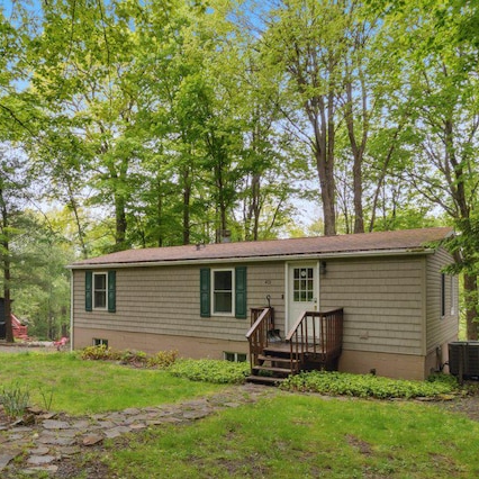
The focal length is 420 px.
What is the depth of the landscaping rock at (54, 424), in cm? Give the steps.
Edges: (42, 424), (69, 425)
True span ~ 33.3 cm
Span in pixels = sqrt((69 - 42)**2 + (425 - 424)**2) = 27 px
Distance from the camera = focal length * true span / span in pixels = 420 * 33.3 / 27 = 518.0 cm
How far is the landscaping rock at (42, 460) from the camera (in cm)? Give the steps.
Edges: (27, 460), (54, 459)
True span ~ 25.3 cm
Span in pixels = sqrt((54 - 27)**2 + (460 - 459)**2) = 27 px
Distance from the camera = focal length * true span / span in pixels = 420 * 25.3 / 27 = 393.6 cm
